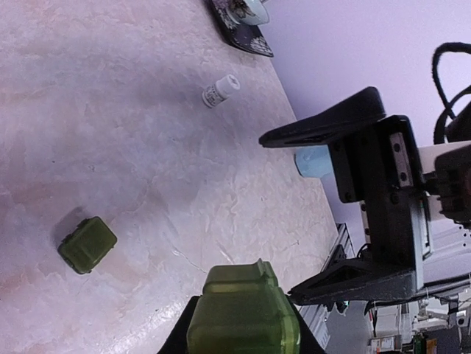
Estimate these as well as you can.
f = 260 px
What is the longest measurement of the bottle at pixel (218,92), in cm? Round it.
approx. 6cm
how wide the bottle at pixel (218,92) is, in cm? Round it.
approx. 3cm
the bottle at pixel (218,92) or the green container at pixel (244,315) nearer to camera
the green container
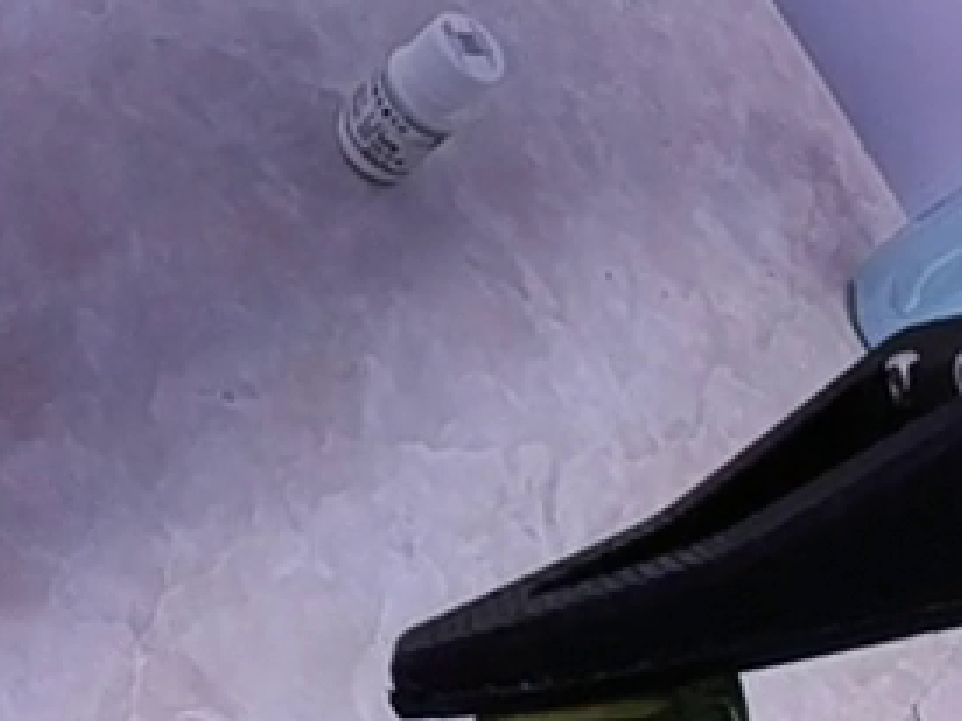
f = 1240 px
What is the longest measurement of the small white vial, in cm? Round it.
approx. 6cm
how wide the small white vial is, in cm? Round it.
approx. 3cm
